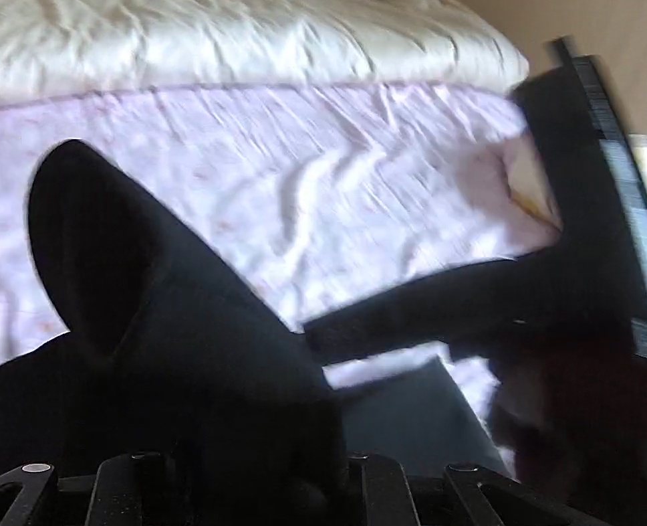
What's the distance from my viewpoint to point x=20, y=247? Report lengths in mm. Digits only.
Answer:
366
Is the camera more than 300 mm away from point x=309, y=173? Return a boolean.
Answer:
true
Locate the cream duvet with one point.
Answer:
x=89, y=19
